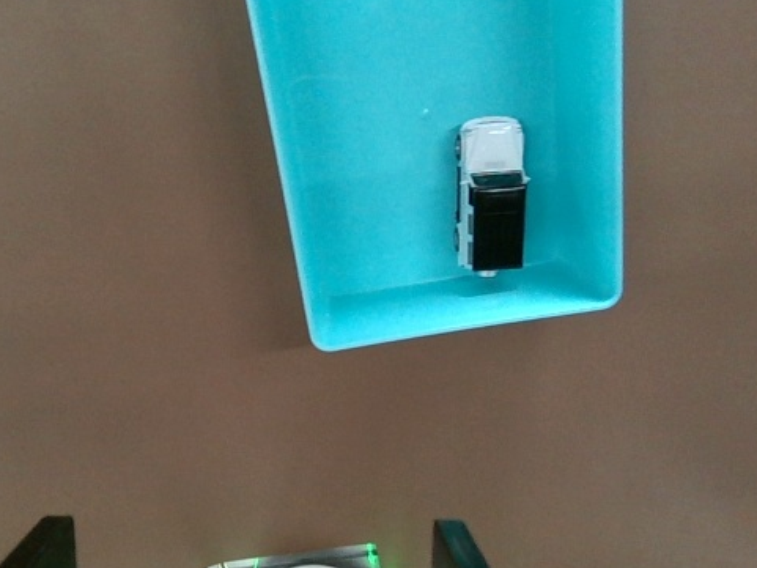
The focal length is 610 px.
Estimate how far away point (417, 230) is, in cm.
55.5
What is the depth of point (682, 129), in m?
0.512
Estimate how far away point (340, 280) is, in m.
0.572
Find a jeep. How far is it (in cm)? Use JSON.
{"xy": [493, 216], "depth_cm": 49.7}
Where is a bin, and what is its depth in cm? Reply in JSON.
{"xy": [391, 90], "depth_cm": 51.3}
